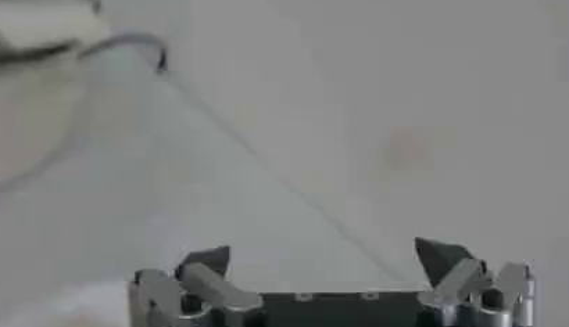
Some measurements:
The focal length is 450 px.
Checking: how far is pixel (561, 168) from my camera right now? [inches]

Around 16.5 in

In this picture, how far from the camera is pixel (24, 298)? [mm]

Around 367 mm

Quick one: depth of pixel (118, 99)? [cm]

Around 59.3 cm

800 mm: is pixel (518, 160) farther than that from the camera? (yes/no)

No

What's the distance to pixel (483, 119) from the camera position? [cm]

Around 44.6 cm

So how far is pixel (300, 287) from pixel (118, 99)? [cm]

Around 33.4 cm

